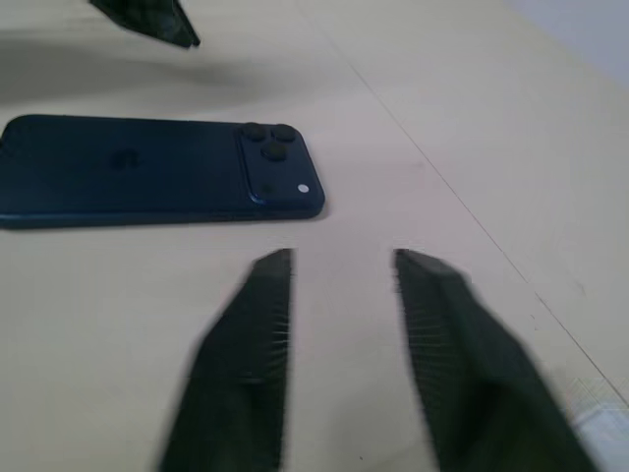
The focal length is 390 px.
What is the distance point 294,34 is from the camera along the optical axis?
366mm

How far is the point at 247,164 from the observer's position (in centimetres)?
22.0

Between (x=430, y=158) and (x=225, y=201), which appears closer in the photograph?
(x=225, y=201)

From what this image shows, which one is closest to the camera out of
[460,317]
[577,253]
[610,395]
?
[460,317]

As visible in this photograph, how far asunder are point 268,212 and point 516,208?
16.6 centimetres

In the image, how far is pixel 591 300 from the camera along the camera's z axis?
21.1cm

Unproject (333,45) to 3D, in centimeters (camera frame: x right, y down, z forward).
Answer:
(2.3, -18.0, 36.7)

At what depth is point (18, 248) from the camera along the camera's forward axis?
0.17m

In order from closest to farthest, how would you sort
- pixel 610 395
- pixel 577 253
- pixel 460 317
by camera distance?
pixel 460 317 < pixel 610 395 < pixel 577 253

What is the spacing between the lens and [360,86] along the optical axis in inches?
12.72

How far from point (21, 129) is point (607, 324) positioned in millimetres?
328

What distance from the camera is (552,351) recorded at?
0.18 m

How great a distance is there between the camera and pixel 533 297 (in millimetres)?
205

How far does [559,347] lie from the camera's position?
0.612ft

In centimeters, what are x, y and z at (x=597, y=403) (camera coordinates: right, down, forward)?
(12.7, 7.4, 16.8)

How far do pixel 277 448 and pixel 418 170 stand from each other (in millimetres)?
223

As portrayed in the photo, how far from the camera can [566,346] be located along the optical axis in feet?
0.62

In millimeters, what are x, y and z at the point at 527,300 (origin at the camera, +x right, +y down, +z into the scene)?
(115, 34, 203)

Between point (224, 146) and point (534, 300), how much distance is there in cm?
19.1

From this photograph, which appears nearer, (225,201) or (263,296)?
(263,296)

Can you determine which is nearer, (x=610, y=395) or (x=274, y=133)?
(x=610, y=395)

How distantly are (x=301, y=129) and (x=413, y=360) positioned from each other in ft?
0.69

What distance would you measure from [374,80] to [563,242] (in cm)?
19.8
